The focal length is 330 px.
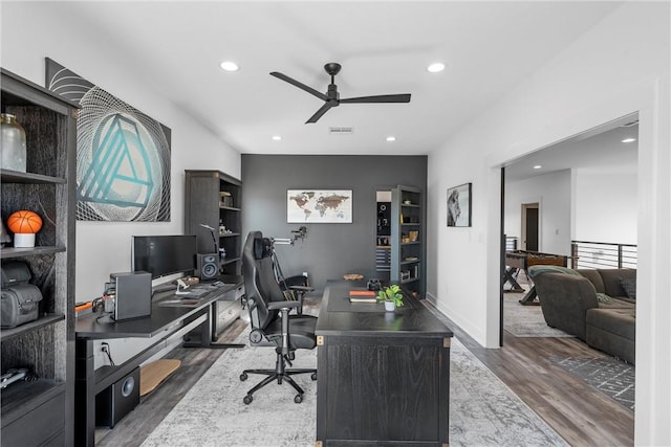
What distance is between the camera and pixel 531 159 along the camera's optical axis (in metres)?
5.92

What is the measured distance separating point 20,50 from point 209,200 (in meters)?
2.15

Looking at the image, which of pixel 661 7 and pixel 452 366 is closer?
pixel 661 7

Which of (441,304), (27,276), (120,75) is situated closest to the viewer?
(27,276)

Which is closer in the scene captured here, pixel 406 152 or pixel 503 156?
pixel 503 156

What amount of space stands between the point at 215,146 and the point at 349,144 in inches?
79.6

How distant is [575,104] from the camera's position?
7.65 feet

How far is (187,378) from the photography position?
9.39 ft

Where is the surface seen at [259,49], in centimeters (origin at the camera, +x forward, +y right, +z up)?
(245, -56, 129)

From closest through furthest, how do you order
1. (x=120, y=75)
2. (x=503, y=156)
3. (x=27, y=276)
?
(x=27, y=276) < (x=120, y=75) < (x=503, y=156)

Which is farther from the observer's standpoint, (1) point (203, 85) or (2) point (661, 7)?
(1) point (203, 85)

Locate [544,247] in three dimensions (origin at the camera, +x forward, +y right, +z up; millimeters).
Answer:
(7879, 4988, -575)

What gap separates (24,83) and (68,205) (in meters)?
0.58

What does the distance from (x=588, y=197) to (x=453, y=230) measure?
4968mm

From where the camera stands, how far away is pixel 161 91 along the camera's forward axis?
3.21 m

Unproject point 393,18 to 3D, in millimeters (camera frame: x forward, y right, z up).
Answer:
(2070, 365, 1288)

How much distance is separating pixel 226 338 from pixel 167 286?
1.07 metres

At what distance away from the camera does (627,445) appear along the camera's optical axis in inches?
78.3

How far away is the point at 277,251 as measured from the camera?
5969mm

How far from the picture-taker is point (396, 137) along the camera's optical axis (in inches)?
190

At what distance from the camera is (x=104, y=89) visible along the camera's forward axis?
250 cm

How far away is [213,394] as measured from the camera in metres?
2.59

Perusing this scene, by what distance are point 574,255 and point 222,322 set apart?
706 centimetres
